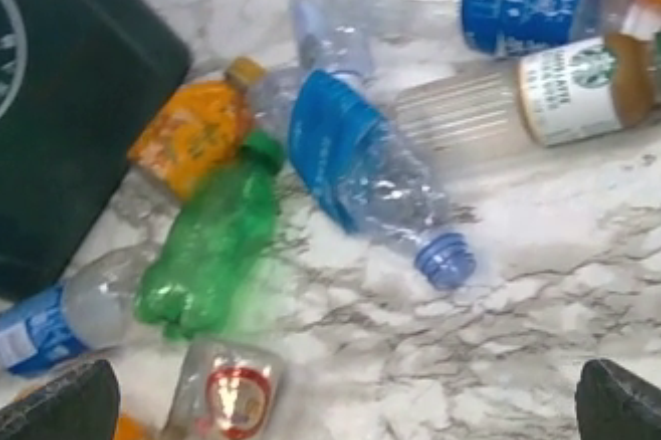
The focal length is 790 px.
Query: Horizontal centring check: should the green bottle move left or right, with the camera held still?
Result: Right
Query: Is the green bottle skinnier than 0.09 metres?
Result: Yes
